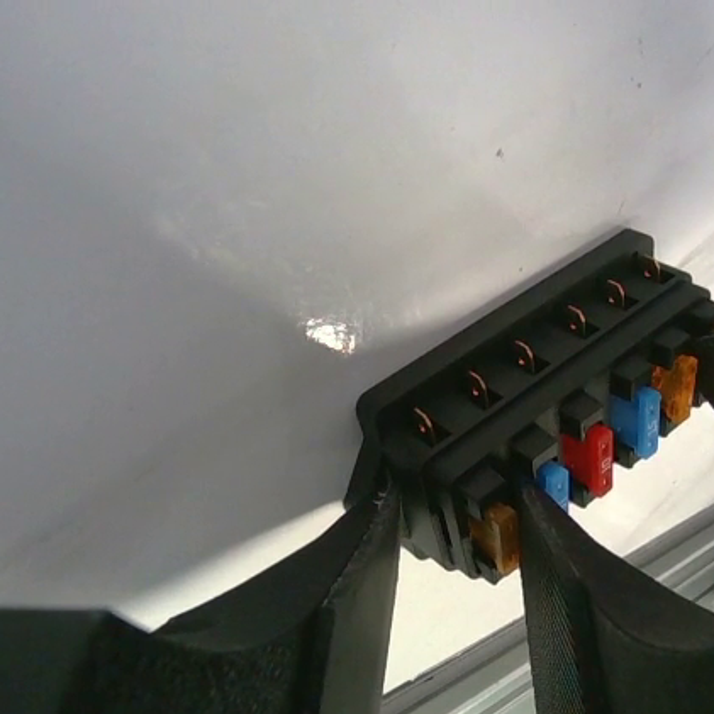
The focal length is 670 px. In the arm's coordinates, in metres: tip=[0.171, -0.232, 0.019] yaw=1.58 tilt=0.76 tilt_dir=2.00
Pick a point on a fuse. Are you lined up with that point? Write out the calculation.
Fuse: pixel (553, 479)
Where the gripper would land if it went straight down: (430, 489)
Offset right in the image ≈ 0.015 m
Offset up in the image ≈ 0.009 m
Image right, in the arm's axes = (cos(yaw), sin(yaw)) = (cos(1.58), sin(1.58)) = (-0.009, 1.000)
Image up, in the arm's axes = (-sin(yaw), cos(yaw)) = (-1.000, -0.009)
Move = offset right * image right + offset up * image up = 0.015 * (-0.009, 1.000) + 0.009 * (-1.000, -0.009) = (-0.009, 0.015) m
Target = tip + move = (0.171, -0.232) + (-0.009, 0.015) = (0.162, -0.217) m
Distance to move = sqrt((-0.009)^2 + 0.015^2) = 0.017 m
Lined up (within 0.02 m)? 0.017 < 0.02, so yes
